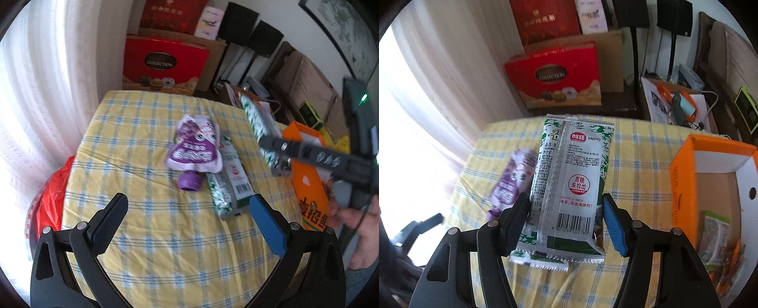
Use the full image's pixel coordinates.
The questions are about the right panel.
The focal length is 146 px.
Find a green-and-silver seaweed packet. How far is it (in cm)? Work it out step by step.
Location: (571, 180)
Opposite edges: (532, 183), (602, 193)
Apparent size = sqrt((602 - 532)^2 + (193 - 183)^2) = 71 px
Physical size: about 5.7 cm
Distance from the camera = focal length * physical size / apparent size = 146 * 5.7 / 71 = 11.7 cm
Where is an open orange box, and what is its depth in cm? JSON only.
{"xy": [684, 180], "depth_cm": 11.3}
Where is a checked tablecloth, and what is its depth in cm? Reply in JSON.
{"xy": [637, 166], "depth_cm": 18.8}
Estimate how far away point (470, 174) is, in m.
0.257
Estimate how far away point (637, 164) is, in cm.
19.0
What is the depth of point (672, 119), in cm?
41.2
